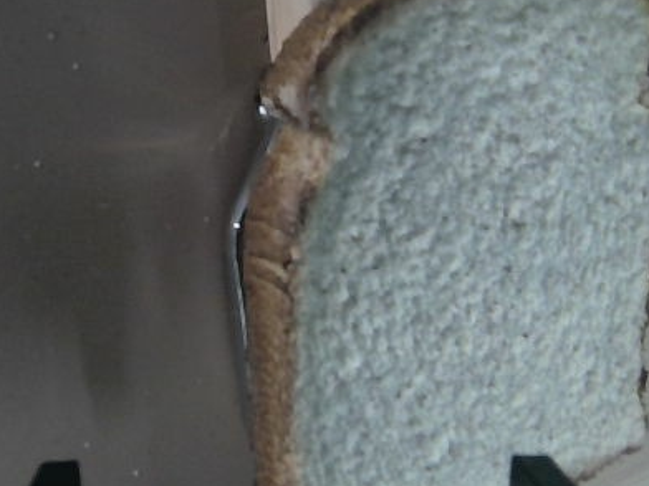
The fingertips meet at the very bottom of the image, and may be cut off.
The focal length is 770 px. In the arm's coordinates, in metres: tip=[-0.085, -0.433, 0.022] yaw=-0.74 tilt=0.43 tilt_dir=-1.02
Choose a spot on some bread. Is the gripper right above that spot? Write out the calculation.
Bread: pixel (452, 227)
Spot straight below the gripper: (276, 465)
Gap right in the image ≈ 0.038 m
Gap up in the image ≈ 0.050 m
Image right, in the arm's axes = (cos(yaw), sin(yaw)) = (cos(-0.74), sin(-0.74)) = (0.738, -0.674)
Image up, in the arm's axes = (-sin(yaw), cos(yaw)) = (0.674, 0.738)
Move = gap right × image right + gap up × image up = 0.038 × (0.738, -0.674) + 0.050 × (0.674, 0.738) = (0.062, 0.011) m
Goal = tip + move = (-0.085, -0.433) + (0.062, 0.011) = (-0.023, -0.422) m
Distance to move = √(0.062² + 0.011²) = 0.063 m
Lined up (within 0.02 m)? 0.063 ≥ 0.02, so no
